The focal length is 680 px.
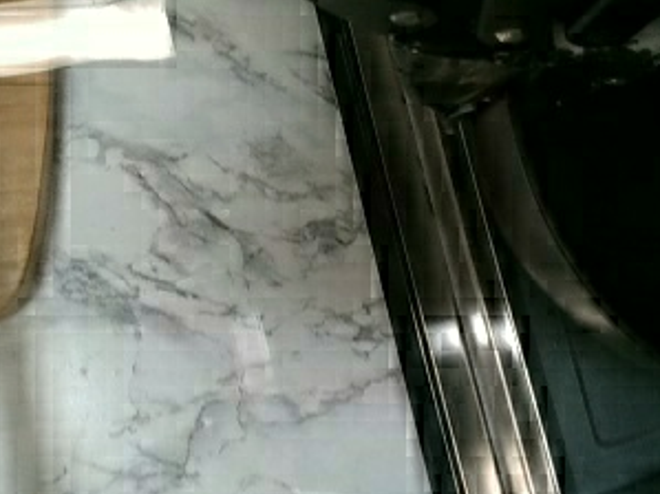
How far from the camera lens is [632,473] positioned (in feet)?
0.802

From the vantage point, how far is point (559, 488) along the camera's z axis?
0.223 m

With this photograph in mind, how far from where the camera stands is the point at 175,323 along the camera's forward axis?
24.2 centimetres

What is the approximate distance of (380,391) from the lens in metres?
0.257

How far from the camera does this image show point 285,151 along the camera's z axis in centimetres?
26.2

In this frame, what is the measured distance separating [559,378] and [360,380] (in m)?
0.072

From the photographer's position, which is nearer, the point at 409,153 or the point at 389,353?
the point at 409,153

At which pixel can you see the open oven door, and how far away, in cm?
(451,312), 22.8 cm

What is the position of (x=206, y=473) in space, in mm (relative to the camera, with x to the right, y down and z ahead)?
(-42, 78, 237)

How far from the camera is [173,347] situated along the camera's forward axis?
24.1 cm

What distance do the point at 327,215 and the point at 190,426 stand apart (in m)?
0.091

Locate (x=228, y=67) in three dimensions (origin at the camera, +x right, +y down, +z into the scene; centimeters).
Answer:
(-3.9, -6.9, 26.2)

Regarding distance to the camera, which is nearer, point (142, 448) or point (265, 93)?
point (142, 448)

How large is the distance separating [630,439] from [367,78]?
6.37 inches

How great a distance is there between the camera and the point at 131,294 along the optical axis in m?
0.240

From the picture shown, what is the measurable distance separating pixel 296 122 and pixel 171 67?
5.1 centimetres

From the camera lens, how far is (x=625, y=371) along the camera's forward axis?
0.250m
